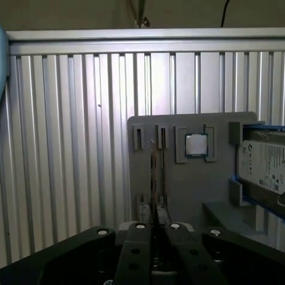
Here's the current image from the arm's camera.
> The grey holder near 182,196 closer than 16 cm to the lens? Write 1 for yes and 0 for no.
0
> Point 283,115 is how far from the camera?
Approx. 0.384 m.
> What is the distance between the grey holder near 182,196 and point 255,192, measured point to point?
Approx. 0.108 m.
